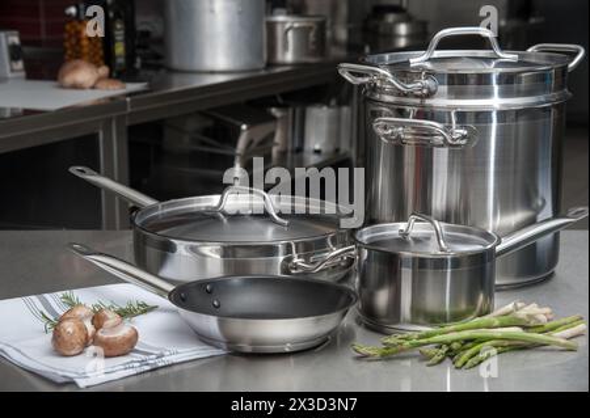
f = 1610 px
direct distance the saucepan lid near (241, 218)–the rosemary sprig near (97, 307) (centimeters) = 23
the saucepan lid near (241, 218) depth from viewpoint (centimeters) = 212
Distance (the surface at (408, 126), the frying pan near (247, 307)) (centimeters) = 34
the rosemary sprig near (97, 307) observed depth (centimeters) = 202
